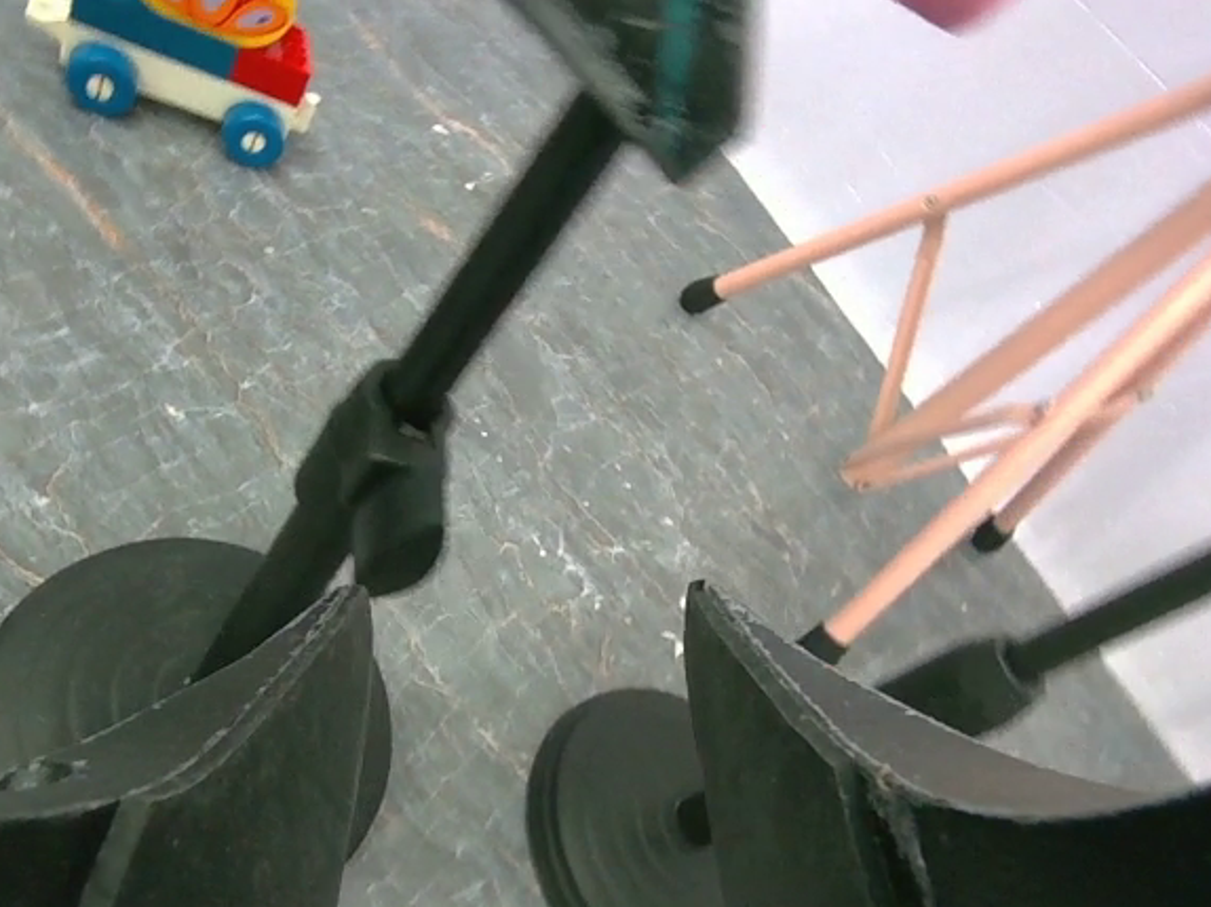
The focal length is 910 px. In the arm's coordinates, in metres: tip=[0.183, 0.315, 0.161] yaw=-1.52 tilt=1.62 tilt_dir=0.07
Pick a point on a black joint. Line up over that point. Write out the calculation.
Black joint: pixel (701, 300)
Going straight down, the gripper lands at: (244, 880)
Gap right in the image ≈ 0.194 m
Gap up in the image ≈ 0.373 m
Image right, in the arm's axes = (cos(yaw), sin(yaw)) = (cos(-1.52), sin(-1.52)) = (0.051, -0.999)
Image up, in the arm's axes = (-sin(yaw), cos(yaw)) = (0.999, 0.051)
Move = gap right × image right + gap up × image up = 0.194 × (0.051, -0.999) + 0.373 × (0.999, 0.051) = (0.383, -0.175) m
New position = tip + move = (0.183, 0.315) + (0.383, -0.175) = (0.566, 0.140) m
Distance to move = √(0.383² + (-0.175)²) = 0.421 m
Lined up before the move (within 0.02 m)? 0.421 ≥ 0.02, so no
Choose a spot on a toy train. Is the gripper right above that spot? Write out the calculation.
Toy train: pixel (197, 51)
Going straight down, the gripper lands at: (244, 880)
Gap right in the image ≈ -0.103 m
Gap up in the image ≈ 0.308 m
Image right, in the arm's axes = (cos(yaw), sin(yaw)) = (cos(-1.52), sin(-1.52)) = (0.051, -0.999)
Image up, in the arm's axes = (-sin(yaw), cos(yaw)) = (0.999, 0.051)
Move = gap right × image right + gap up × image up = -0.103 × (0.051, -0.999) + 0.308 × (0.999, 0.051) = (0.302, 0.119) m
New position = tip + move = (0.183, 0.315) + (0.302, 0.119) = (0.485, 0.434) m
Distance to move = √(0.302² + 0.119²) = 0.325 m
Lined up (within 0.02 m)? 0.325 ≥ 0.02, so no
